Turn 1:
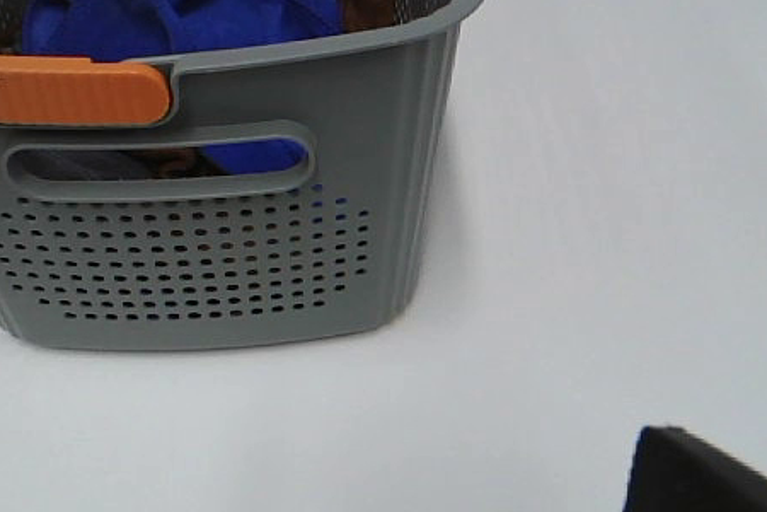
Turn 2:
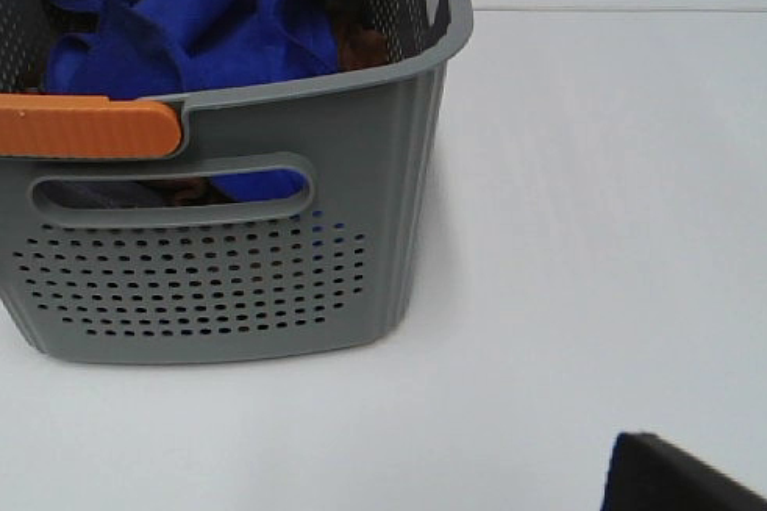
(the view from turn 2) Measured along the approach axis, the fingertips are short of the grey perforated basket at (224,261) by twenty-five centimetres.
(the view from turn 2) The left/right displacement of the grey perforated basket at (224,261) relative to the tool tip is three centimetres left.
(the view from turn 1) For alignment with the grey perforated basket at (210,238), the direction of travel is left.
